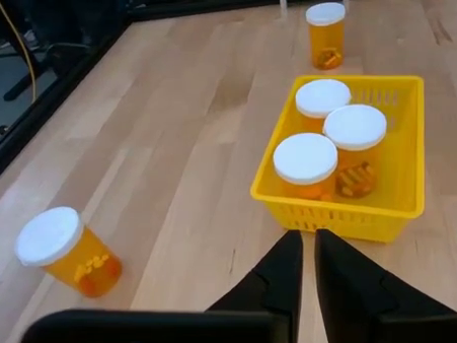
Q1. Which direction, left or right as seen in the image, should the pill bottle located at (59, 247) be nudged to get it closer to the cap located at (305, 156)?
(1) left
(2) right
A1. (2) right

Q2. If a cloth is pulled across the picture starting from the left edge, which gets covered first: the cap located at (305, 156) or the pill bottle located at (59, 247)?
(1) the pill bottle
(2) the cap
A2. (1) the pill bottle

